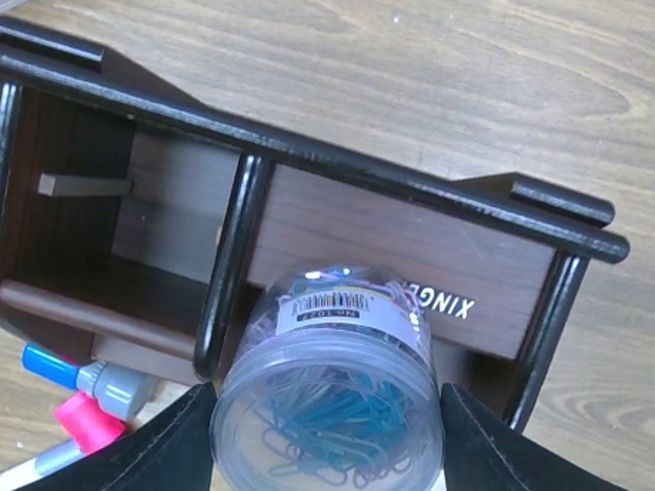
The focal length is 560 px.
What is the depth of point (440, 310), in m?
0.181
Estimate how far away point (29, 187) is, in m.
0.182
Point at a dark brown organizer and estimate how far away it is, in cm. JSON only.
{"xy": [137, 214], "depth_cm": 25.5}
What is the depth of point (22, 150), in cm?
17.3
